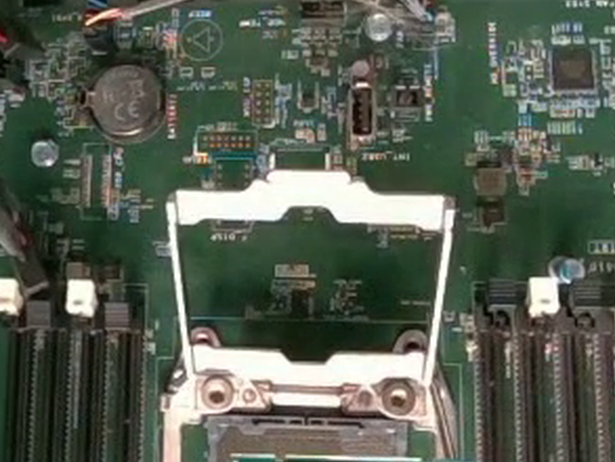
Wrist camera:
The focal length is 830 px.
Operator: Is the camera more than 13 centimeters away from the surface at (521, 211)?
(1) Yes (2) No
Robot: (1) Yes
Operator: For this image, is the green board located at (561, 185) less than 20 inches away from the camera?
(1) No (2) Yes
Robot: (2) Yes
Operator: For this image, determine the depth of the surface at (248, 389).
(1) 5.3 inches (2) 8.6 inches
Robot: (2) 8.6 inches
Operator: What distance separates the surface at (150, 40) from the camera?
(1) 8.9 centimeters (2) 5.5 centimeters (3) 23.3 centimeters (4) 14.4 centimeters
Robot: (3) 23.3 centimeters
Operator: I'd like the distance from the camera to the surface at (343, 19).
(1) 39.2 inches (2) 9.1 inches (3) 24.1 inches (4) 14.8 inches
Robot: (2) 9.1 inches
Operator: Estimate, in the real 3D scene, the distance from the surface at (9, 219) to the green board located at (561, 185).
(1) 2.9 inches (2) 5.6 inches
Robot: (2) 5.6 inches
